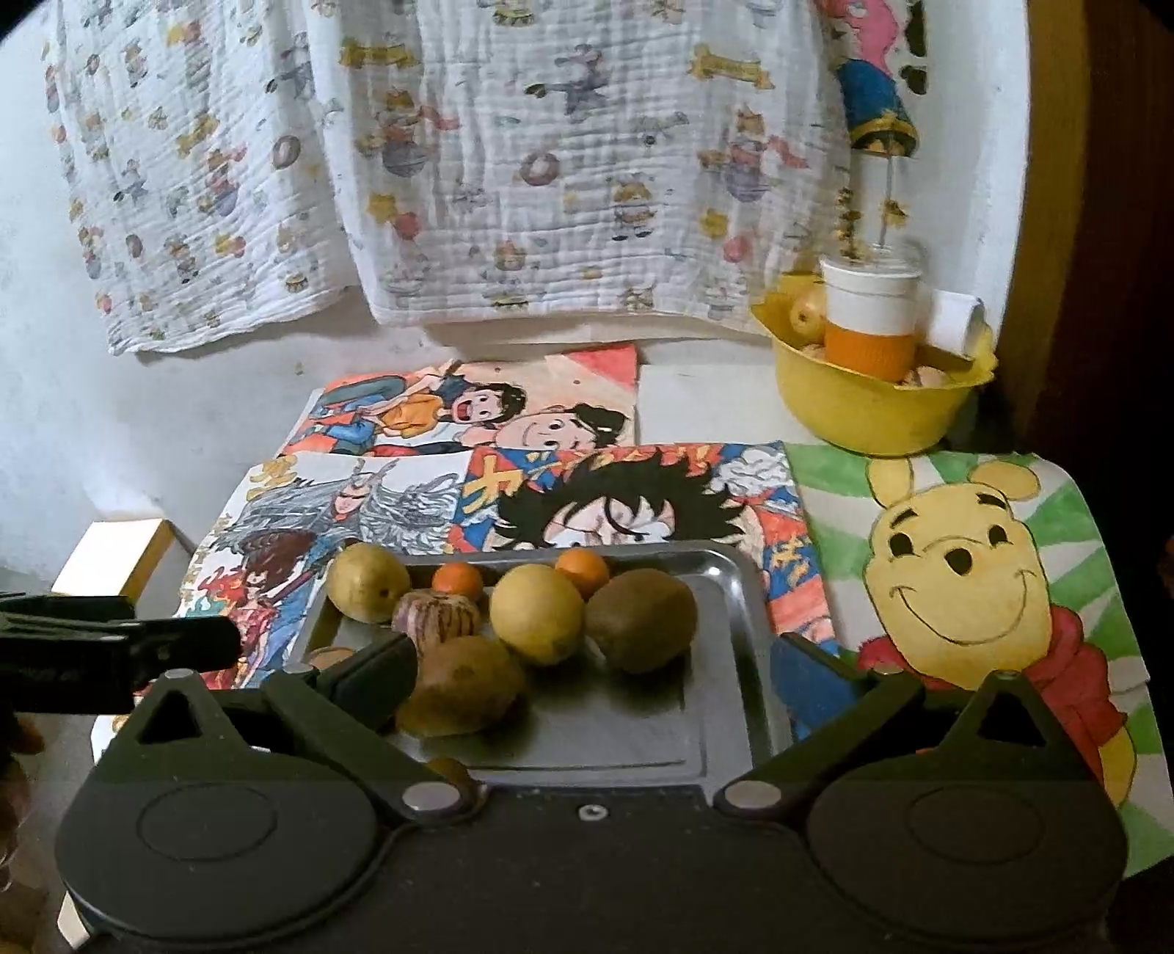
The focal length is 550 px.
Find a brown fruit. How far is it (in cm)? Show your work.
Position in the image: (642, 621)
Opposite edges: (601, 651), (687, 586)
Apparent size = √((687 - 601)² + (651 - 586)²) = 108 px
Real size ≈ 6.0 cm
Depth = focal length · real size / apparent size = 550 · 6.0 / 108 = 30.6 cm
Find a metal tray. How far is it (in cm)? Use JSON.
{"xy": [703, 720], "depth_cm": 27.7}
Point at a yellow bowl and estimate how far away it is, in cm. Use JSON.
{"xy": [858, 412], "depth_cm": 37.7}
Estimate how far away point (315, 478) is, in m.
0.474
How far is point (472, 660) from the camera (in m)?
0.270
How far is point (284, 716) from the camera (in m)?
0.069
